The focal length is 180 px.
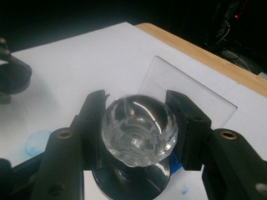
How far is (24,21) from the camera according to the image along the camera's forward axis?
0.782 metres

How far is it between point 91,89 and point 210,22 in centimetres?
146.1

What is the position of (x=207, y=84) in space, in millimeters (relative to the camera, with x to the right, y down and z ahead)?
(156, -33, 396)

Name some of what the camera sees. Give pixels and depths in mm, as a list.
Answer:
- stamp (138, 128): 84 mm

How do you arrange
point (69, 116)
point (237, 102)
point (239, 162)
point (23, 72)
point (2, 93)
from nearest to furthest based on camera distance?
point (239, 162), point (2, 93), point (23, 72), point (69, 116), point (237, 102)

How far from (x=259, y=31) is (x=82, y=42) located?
69.67 inches

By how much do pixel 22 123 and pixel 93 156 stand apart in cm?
26.8

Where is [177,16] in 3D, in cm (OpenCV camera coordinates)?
(33.8, -65.4, 143.5)

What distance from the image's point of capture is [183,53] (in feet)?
1.580

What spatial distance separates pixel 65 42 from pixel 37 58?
98 mm

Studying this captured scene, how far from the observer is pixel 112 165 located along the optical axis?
0.091m

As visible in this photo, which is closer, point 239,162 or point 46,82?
point 239,162

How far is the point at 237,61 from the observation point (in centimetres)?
178.5

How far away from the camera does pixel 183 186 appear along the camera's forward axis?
23.7 centimetres

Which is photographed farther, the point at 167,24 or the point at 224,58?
the point at 224,58

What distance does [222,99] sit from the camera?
230mm

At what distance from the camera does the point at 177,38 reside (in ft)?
1.946

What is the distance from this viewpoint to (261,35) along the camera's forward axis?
1666mm
